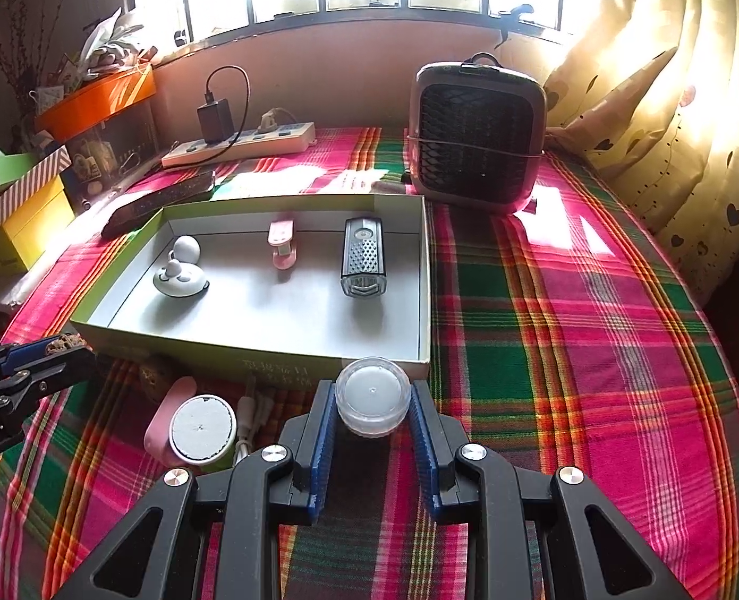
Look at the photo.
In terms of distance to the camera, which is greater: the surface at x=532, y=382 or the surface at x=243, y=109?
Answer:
the surface at x=243, y=109
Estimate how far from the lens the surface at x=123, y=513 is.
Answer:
roughly 4.3 inches
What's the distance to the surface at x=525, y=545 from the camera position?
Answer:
roughly 1.8 inches
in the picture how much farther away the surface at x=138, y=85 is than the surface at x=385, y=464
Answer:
roughly 10.3 inches
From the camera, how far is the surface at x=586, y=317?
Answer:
roughly 7.6 inches
